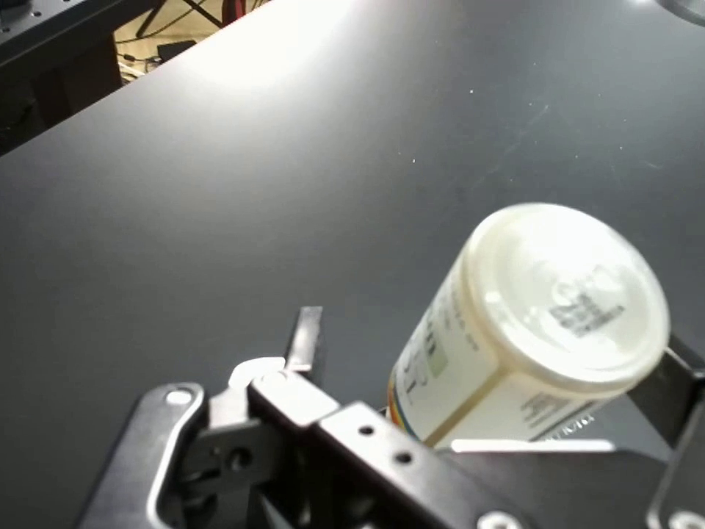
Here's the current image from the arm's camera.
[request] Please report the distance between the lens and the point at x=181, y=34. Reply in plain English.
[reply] The camera is 1570 mm from the point at x=181, y=34.
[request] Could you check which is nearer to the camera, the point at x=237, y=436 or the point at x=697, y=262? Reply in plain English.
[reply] It's the point at x=237, y=436.
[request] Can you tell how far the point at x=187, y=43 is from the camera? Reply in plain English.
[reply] Somewhere near 1542 mm.
